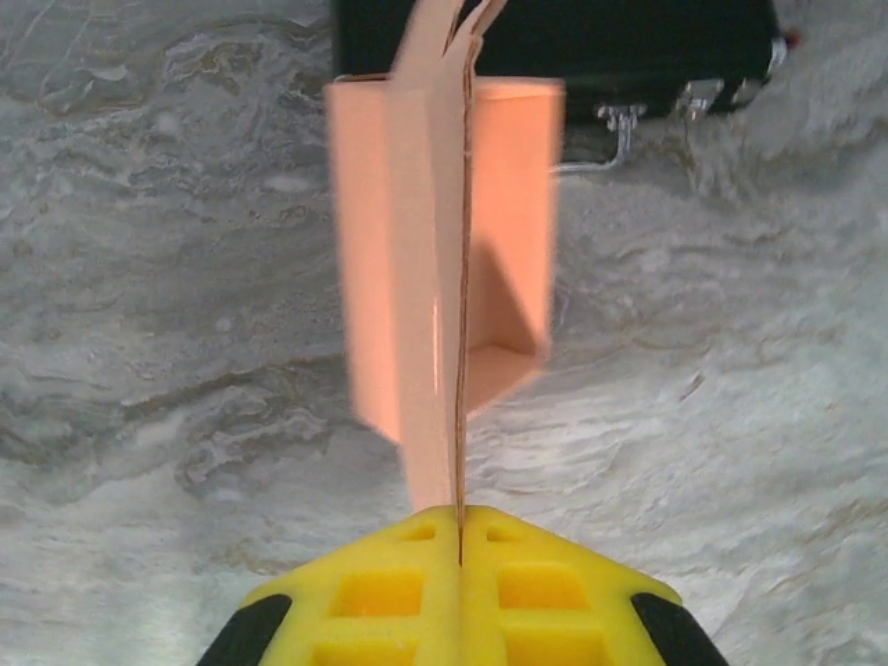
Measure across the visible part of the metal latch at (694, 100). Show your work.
Physical size: about 2.7 cm
Edges: (685, 115), (709, 80)
Apparent size = sqrt((709 - 685)^2 + (115 - 80)^2) = 42 px
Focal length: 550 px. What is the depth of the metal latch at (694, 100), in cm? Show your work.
Distance from the camera = focal length * physical size / apparent size = 550 * 2.7 / 42 = 35.4 cm
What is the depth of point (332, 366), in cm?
37.3
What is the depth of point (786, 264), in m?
0.383
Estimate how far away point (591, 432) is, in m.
0.359
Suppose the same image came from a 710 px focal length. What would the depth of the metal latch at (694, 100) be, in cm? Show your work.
Distance from the camera = focal length * physical size / apparent size = 710 * 2.7 / 42 = 45.6 cm
